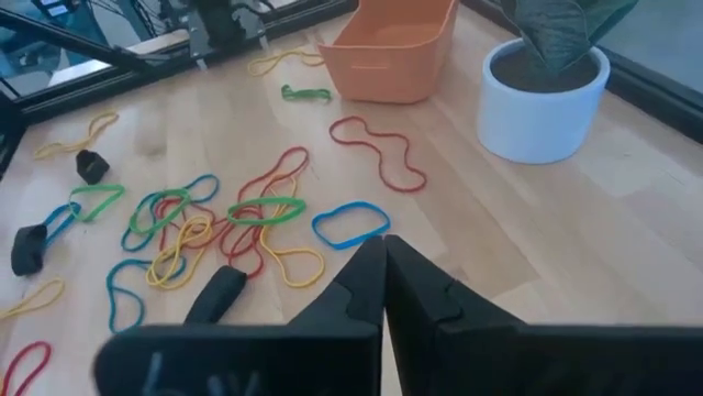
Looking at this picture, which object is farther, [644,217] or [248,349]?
[644,217]

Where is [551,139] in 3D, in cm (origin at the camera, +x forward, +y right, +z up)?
(30.6, 17.5, 4.9)

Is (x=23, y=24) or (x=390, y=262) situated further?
(x=23, y=24)

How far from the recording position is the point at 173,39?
2.118 ft

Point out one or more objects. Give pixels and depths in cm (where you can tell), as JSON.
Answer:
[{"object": "bin", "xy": [390, 45]}, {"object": "green band", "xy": [305, 95]}, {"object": "plant pot", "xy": [544, 100], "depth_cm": 28.4}, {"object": "table", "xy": [221, 224], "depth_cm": 35.0}]

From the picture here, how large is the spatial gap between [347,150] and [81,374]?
0.301 metres

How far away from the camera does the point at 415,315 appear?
0.072 metres

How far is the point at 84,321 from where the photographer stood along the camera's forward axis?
12.06 inches

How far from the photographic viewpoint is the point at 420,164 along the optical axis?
0.352 meters

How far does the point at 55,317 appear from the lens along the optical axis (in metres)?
0.316

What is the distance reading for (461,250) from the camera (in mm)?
284

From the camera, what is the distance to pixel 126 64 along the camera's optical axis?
0.555m

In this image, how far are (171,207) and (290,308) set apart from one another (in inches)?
7.52

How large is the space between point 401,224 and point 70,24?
2.045 meters

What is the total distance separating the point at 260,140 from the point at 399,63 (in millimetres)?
182

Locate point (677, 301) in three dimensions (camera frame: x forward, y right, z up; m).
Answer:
(0.231, 0.213, -0.069)

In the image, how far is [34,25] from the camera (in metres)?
0.485

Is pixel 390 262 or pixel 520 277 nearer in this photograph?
pixel 390 262
